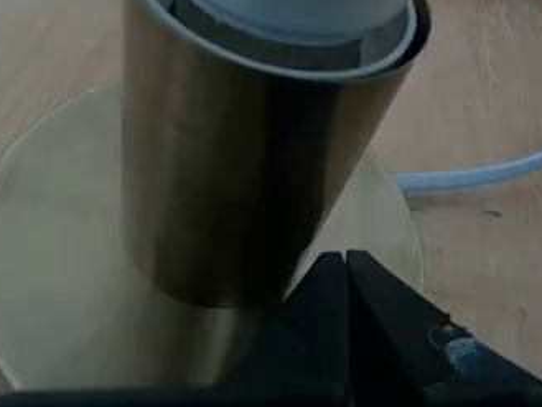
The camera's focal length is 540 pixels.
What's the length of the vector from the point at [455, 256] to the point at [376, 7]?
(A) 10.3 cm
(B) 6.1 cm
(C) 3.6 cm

(A)

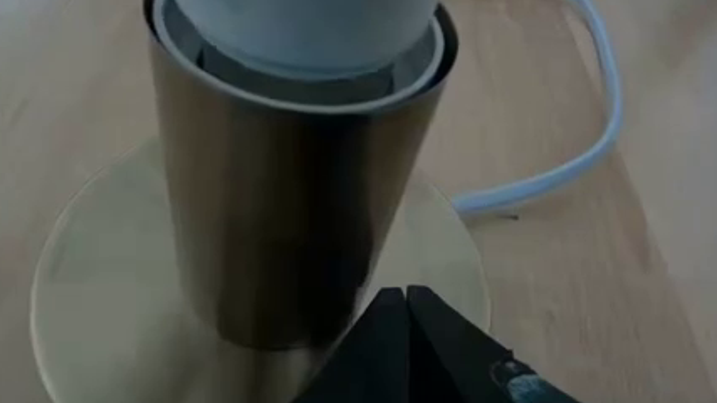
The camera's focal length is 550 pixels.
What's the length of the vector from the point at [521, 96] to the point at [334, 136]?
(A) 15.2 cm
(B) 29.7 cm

(A)

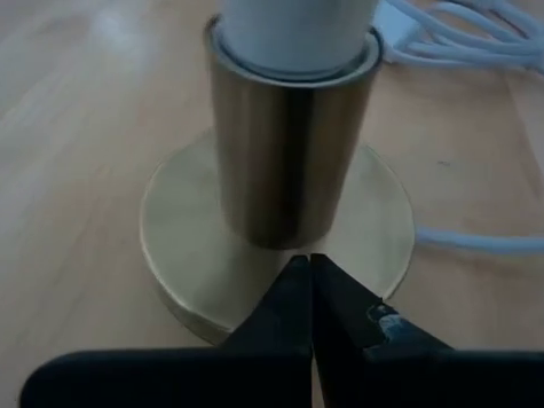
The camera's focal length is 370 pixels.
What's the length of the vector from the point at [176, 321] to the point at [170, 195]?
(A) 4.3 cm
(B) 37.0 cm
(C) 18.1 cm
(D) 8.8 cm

(A)

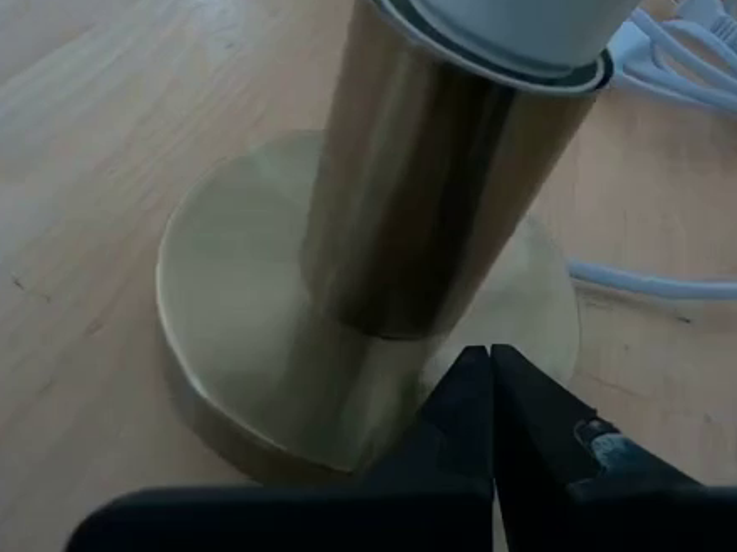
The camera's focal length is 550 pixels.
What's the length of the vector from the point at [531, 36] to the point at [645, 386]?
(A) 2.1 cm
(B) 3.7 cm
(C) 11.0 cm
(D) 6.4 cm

(C)

